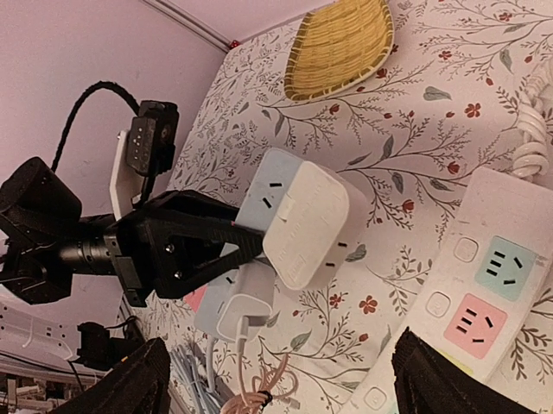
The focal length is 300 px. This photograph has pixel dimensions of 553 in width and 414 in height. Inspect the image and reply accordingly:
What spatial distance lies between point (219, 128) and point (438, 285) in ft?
1.61

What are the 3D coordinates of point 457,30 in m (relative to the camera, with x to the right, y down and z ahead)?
(0.199, -0.194, 0.245)

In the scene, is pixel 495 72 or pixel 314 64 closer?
pixel 495 72

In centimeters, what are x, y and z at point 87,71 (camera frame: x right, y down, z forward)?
(-44.2, -31.2, 53.6)

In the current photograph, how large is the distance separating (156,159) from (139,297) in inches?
3.95

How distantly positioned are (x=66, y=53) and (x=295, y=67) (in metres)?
0.54

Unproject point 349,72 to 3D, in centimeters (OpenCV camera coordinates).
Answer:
(8.9, -16.6, 33.4)

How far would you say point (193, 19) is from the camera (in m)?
0.65

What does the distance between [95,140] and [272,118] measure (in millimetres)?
443

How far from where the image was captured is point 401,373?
86 mm

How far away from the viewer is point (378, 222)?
260mm

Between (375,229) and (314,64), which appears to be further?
(314,64)

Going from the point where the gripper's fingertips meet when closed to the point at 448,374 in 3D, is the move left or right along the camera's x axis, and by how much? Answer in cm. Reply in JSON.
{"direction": "right", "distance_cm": 4.4}

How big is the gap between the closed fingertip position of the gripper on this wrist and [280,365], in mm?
223

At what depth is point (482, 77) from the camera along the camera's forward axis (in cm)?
21.6

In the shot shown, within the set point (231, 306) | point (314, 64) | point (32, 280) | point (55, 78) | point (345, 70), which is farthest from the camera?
point (55, 78)

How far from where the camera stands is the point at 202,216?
0.754ft

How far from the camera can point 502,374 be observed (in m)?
0.14

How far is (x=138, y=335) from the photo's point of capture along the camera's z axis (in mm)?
537

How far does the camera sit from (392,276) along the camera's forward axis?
233 millimetres

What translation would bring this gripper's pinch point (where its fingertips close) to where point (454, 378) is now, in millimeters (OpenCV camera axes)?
(45, -6, -34)

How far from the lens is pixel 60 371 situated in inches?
22.33

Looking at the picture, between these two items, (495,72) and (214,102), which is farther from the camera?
(214,102)

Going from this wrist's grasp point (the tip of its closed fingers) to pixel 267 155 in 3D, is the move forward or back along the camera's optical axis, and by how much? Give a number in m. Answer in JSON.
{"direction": "forward", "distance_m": 0.090}

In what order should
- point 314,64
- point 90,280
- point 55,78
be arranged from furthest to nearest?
point 90,280, point 55,78, point 314,64

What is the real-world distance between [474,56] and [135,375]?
349 millimetres

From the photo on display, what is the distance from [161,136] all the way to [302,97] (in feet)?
0.67
